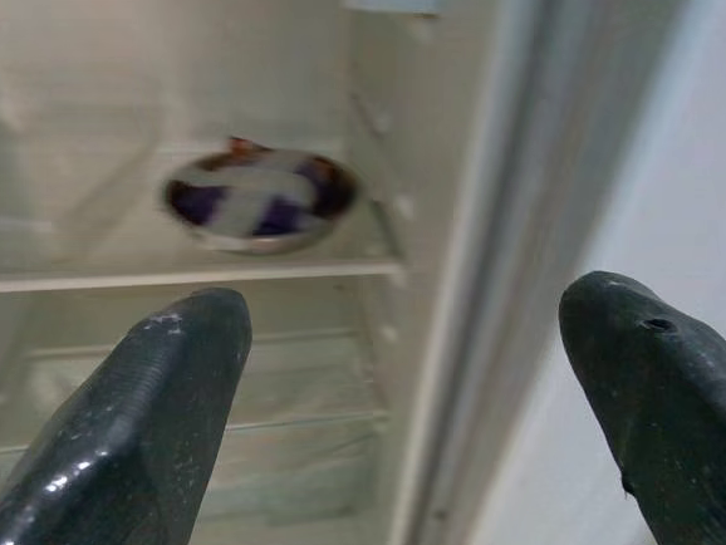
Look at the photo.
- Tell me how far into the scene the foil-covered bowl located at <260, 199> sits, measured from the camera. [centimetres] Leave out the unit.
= 40.9
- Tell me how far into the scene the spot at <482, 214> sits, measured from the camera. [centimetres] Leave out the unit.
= 27.4
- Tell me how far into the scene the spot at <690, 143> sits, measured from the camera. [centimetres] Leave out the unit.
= 17.2
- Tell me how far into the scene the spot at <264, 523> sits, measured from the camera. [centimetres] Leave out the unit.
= 62.3
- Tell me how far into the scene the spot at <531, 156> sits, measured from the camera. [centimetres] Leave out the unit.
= 22.5
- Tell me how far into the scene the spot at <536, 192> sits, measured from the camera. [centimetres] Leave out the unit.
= 23.2
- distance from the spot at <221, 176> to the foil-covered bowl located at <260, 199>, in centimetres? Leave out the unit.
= 5.4
